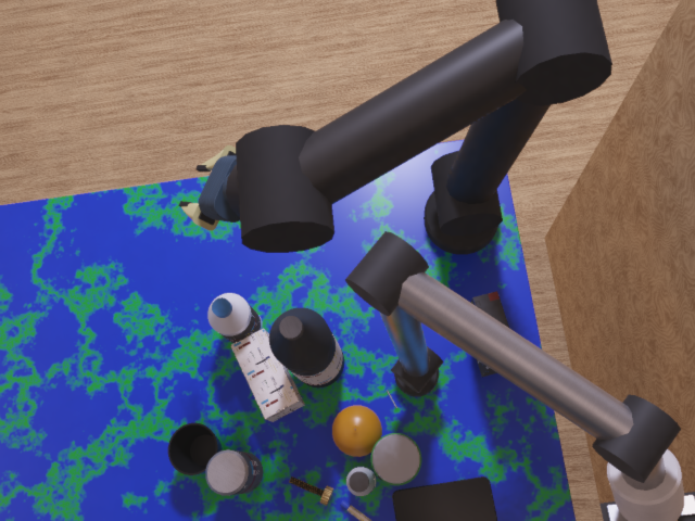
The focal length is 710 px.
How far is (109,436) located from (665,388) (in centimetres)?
97.6

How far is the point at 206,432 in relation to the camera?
119.2 cm

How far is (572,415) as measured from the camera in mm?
681

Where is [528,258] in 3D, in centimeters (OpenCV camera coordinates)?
(50.9, -0.5, 201.0)

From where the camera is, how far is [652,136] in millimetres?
1172

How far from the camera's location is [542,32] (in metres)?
0.71

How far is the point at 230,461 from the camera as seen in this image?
1.08m

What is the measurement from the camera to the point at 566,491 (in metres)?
1.14

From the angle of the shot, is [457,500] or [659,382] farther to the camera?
[659,382]

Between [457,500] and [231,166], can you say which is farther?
[457,500]

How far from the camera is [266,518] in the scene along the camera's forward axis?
116.9 centimetres

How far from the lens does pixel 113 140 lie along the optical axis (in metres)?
2.23

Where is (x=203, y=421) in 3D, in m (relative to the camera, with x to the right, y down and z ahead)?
(-0.246, 0.276, 1.222)

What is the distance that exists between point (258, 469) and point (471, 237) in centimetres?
52.9

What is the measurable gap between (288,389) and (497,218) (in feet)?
1.42

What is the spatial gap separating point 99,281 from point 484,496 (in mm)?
774

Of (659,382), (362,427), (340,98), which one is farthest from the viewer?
(340,98)

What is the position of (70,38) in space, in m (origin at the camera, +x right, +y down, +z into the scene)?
(-0.913, -0.731, 2.350)

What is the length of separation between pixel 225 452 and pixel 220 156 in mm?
454

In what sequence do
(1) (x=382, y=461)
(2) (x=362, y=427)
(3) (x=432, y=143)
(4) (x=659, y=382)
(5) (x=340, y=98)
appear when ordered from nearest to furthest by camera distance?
1. (3) (x=432, y=143)
2. (1) (x=382, y=461)
3. (2) (x=362, y=427)
4. (4) (x=659, y=382)
5. (5) (x=340, y=98)

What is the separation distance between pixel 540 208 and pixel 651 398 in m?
0.82

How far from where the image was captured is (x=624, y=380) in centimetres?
148.1
